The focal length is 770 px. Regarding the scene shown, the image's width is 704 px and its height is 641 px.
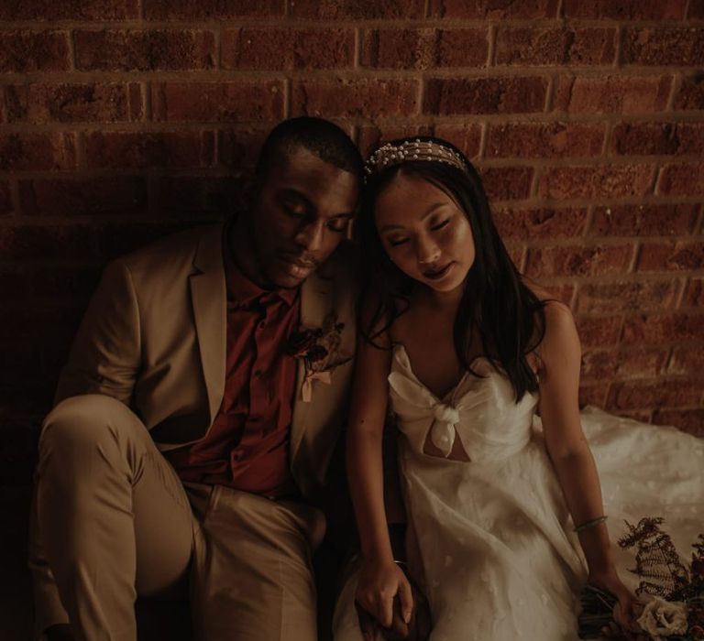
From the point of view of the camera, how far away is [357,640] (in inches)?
63.6

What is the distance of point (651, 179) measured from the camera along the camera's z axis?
6.90ft

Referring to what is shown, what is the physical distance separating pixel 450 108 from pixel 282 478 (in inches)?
40.1

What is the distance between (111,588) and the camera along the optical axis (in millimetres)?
1509

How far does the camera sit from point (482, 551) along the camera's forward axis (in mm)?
1661

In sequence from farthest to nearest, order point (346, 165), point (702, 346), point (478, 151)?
point (702, 346) → point (478, 151) → point (346, 165)

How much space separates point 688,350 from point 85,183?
180cm

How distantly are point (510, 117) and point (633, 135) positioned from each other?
0.35 meters

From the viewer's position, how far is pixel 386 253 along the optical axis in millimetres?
1840

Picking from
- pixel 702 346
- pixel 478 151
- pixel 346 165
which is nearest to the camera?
pixel 346 165

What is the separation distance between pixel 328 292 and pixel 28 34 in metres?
0.88

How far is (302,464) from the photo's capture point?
195 cm

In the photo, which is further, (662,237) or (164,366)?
(662,237)

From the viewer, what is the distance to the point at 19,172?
72.1 inches

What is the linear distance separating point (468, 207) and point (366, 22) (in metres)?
0.51

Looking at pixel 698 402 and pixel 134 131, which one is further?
pixel 698 402

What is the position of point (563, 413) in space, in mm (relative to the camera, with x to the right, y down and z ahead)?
(495, 218, 1812)

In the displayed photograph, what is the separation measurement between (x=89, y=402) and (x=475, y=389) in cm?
83

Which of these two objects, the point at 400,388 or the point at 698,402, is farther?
the point at 698,402

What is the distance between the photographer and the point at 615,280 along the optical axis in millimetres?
2223

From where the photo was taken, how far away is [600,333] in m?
2.28

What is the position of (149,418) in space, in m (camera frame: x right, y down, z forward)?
(-0.47, 0.23, 1.80)

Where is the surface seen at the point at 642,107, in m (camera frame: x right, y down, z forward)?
(0.76, -0.56, 2.02)
